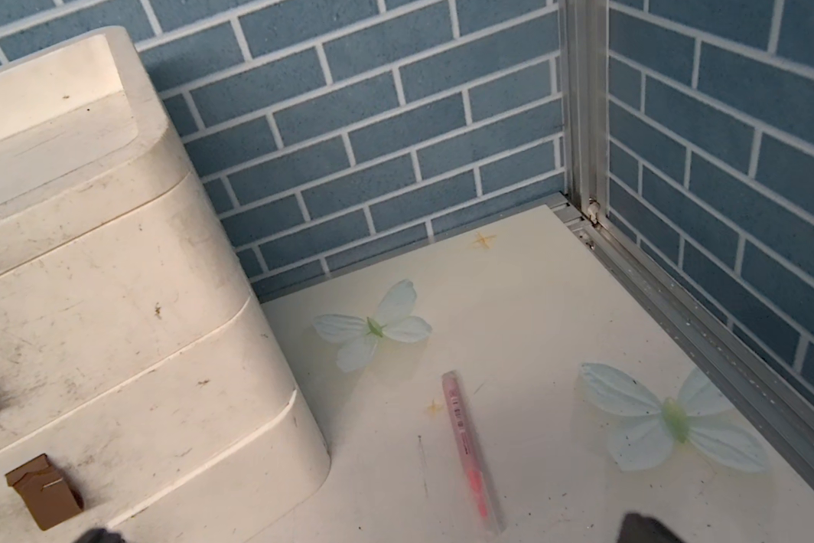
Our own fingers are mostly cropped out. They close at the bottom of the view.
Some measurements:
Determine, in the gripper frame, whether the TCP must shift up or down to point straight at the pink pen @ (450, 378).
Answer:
Down
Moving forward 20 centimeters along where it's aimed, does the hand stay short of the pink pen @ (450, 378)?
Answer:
Yep
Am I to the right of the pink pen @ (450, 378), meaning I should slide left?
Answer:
Nope
